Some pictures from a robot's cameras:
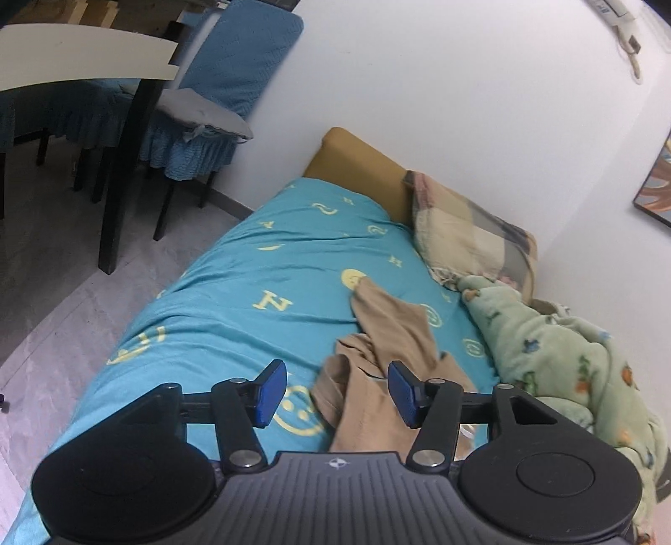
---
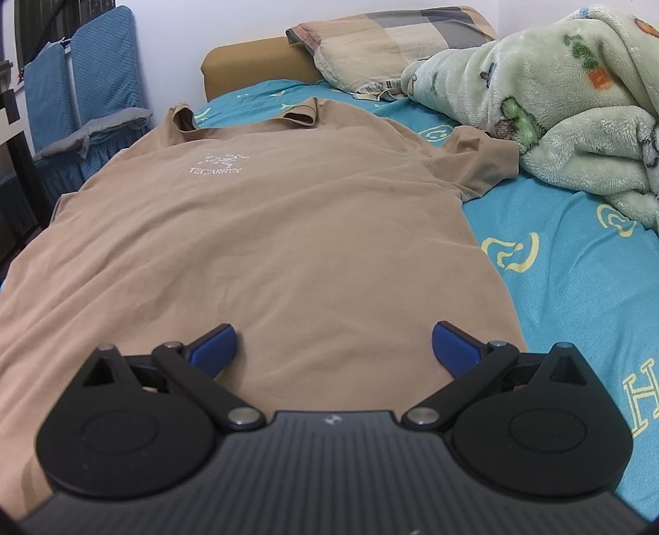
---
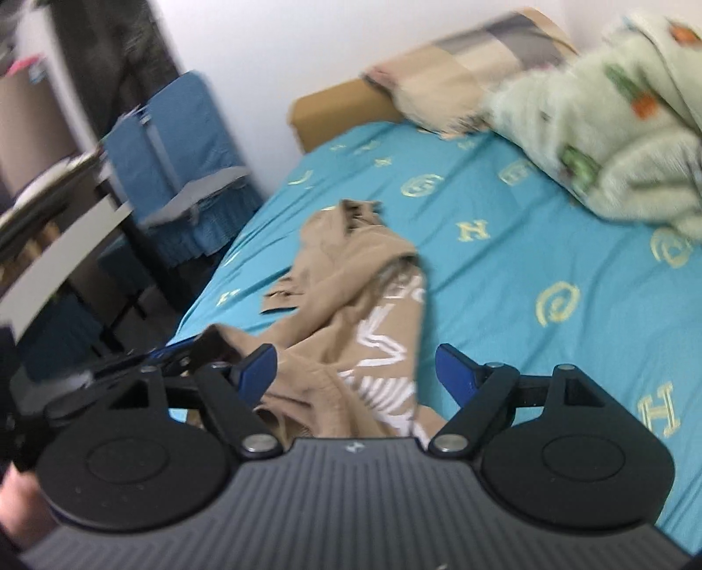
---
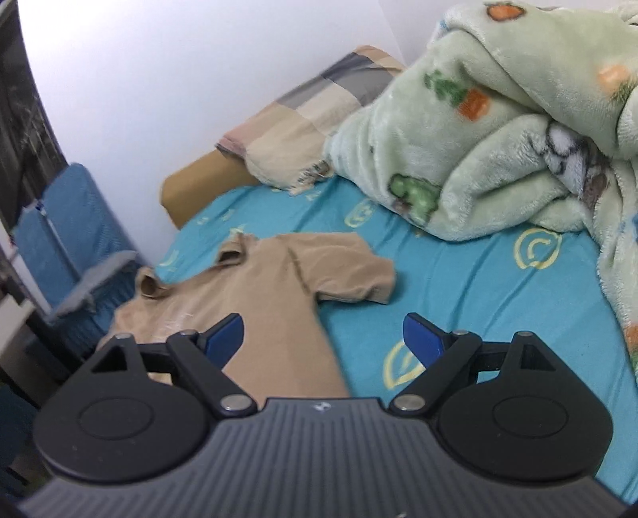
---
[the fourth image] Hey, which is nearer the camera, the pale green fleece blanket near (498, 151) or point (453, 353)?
point (453, 353)
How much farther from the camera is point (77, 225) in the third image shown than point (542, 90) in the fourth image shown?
15.1 inches
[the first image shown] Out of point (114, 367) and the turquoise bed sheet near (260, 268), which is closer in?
point (114, 367)
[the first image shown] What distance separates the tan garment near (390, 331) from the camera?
roughly 18.6 inches
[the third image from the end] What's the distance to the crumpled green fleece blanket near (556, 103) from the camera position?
roughly 10.5 inches
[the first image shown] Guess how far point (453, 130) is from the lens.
roughly 42.3 inches
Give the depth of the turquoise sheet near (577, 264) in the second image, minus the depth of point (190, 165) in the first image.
-24.8 inches
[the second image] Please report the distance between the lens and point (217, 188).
roughly 10.3 inches
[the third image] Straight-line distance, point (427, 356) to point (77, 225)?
roughly 32.8 inches
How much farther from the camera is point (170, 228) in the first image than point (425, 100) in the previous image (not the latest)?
10.1 inches
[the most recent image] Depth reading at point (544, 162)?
roughly 9.7 inches
